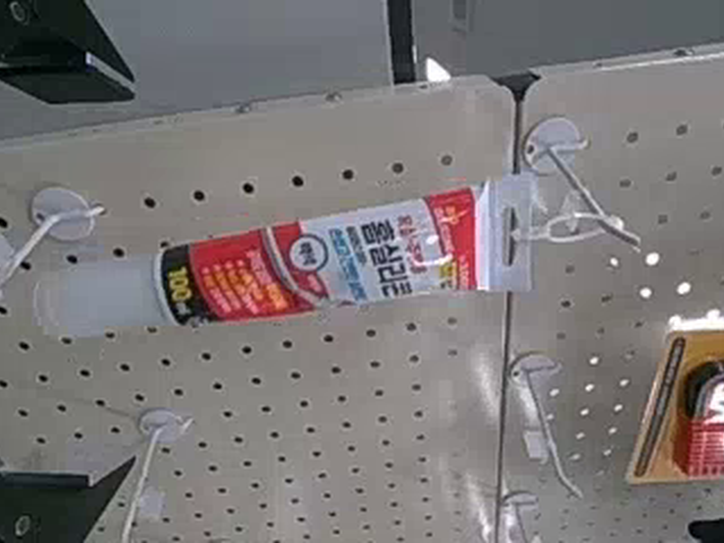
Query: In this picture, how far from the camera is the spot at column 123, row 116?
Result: About 29.1 cm
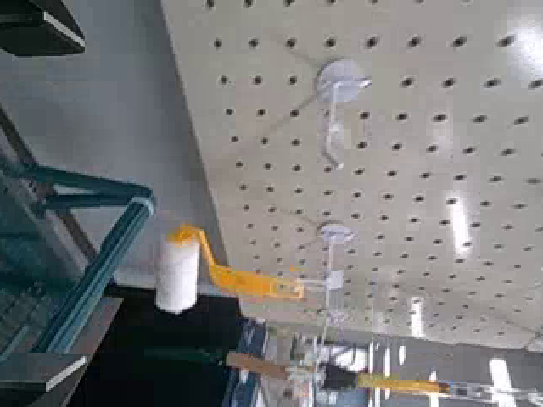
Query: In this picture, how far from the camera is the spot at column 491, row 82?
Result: About 26.4 cm
